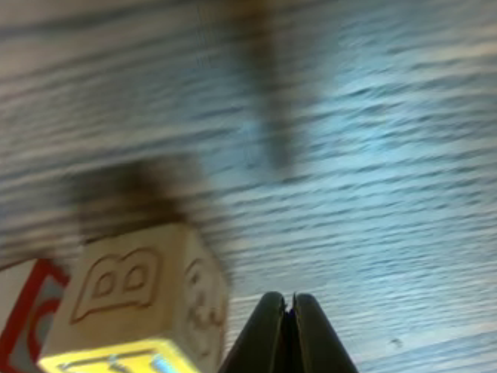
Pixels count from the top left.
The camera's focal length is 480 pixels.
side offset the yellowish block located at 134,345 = 0.03 m left
